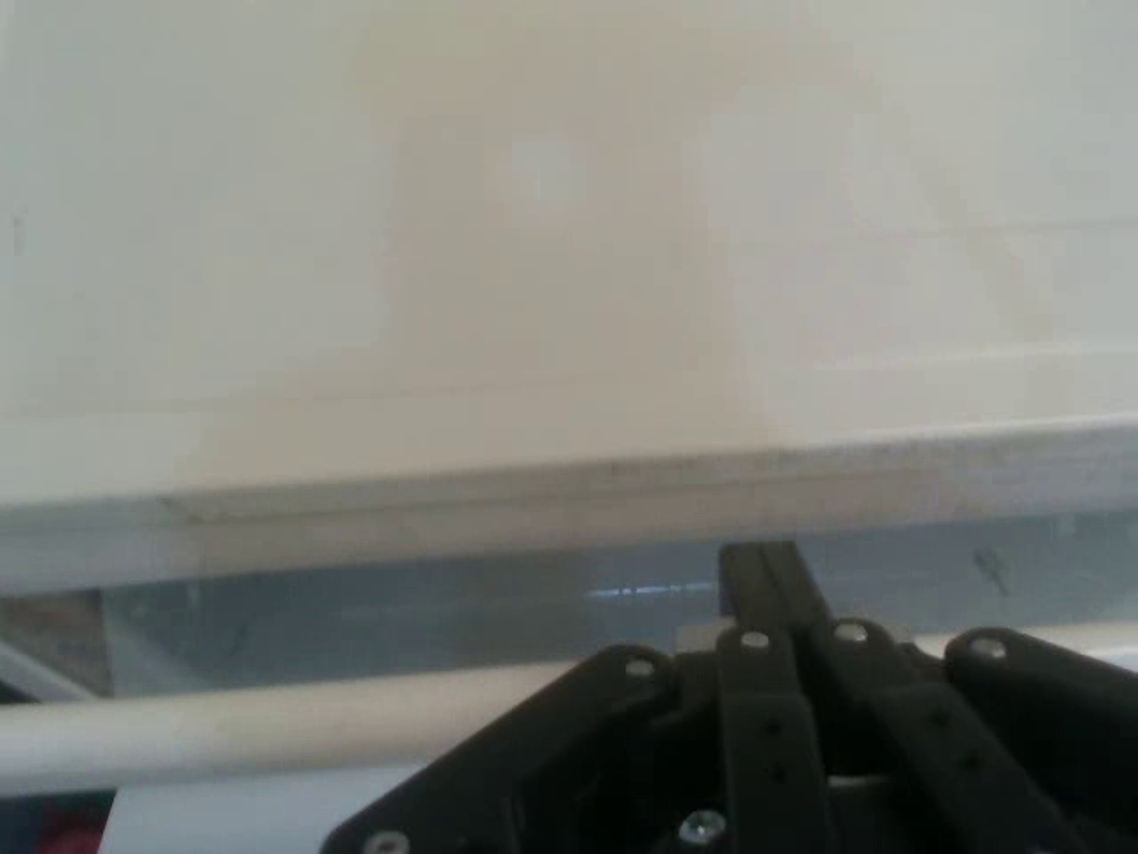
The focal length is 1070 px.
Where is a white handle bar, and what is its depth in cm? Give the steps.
Position in the image: (267, 728)
Opposite edges: (282, 688), (288, 770)
Size in pixels = √((288 - 282)² + (770 - 688)²) = 82 px
Physical size ≈ 1.7 cm
Distance = focal length × physical size / size in pixels = 1070 × 1.7 / 82 = 22.2 cm
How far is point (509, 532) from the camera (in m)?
0.261
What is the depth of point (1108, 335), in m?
0.256
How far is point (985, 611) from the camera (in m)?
0.524
